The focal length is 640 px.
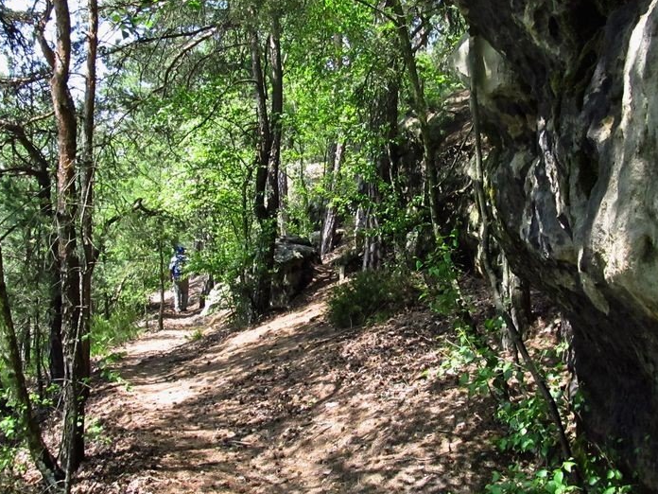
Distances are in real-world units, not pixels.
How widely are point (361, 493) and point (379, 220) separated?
8.47 m

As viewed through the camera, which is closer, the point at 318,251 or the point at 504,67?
the point at 504,67

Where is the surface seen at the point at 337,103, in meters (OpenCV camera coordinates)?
(0.17, -2.82, 12.55)

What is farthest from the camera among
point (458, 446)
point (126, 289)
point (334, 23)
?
point (126, 289)

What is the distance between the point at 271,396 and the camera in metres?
9.04

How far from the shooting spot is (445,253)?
597 cm

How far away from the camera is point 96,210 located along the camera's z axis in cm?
801

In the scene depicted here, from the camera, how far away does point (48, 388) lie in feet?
19.1

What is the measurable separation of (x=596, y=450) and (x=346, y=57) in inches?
331

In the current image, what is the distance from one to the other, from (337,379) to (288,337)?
3.63m

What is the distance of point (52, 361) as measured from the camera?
9556mm

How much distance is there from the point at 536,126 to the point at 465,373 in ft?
6.20

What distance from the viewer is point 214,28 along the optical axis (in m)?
10.7

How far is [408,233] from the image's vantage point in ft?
38.0

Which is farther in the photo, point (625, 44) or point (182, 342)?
point (182, 342)

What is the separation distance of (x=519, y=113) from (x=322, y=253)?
1529cm

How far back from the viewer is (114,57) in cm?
1029

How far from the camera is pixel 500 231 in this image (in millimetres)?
5088

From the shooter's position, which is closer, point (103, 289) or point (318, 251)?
point (103, 289)

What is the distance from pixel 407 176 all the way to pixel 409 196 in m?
0.64

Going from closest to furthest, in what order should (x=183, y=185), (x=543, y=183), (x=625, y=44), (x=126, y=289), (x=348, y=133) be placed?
(x=625, y=44) → (x=543, y=183) → (x=348, y=133) → (x=183, y=185) → (x=126, y=289)

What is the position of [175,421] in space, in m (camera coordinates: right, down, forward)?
(-2.04, 2.33, 8.60)

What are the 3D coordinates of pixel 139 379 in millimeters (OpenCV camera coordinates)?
(-3504, 2448, 11992)
